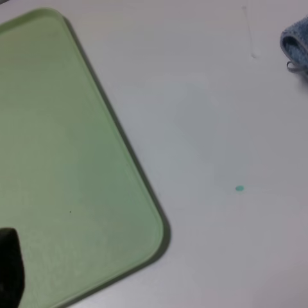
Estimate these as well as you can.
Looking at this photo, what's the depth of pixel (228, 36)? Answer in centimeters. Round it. Looks like 49 cm.
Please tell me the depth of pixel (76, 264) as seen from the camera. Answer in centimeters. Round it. Close to 41 cm.
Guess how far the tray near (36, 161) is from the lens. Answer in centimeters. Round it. Depth: 46 cm.
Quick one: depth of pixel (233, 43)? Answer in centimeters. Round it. Estimated at 49 cm.
